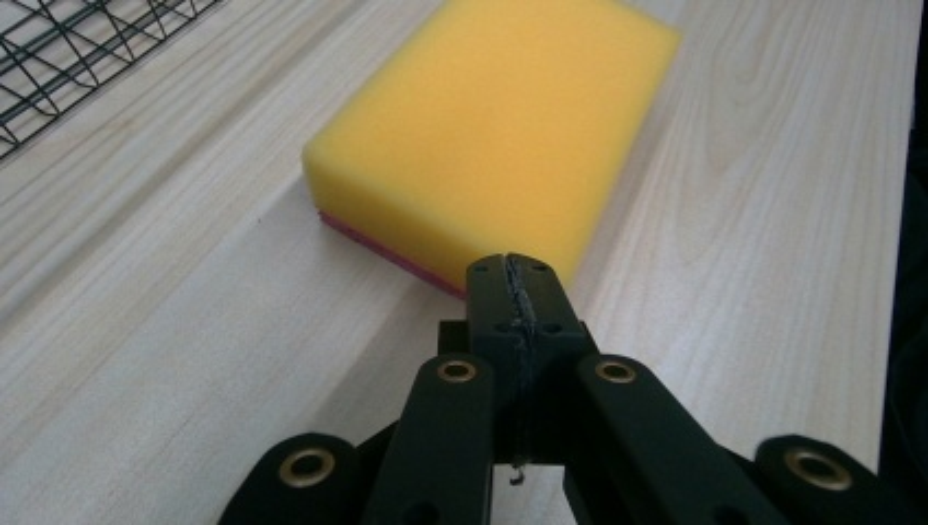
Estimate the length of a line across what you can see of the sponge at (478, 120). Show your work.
Actual size: about 7.1 cm
Edges: (377, 74), (614, 182)
Apparent size = sqrt((614 - 377)^2 + (182 - 74)^2) = 260 px
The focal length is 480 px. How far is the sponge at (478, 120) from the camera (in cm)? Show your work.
Distance = focal length * actual size / apparent size = 480 * 7.1 / 260 = 13.1 cm
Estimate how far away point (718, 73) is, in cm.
19.4
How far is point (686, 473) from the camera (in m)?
0.051
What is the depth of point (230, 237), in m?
0.133
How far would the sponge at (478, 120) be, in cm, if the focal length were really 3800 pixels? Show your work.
Distance = focal length * actual size / apparent size = 3800 * 7.1 / 260 = 103.8 cm
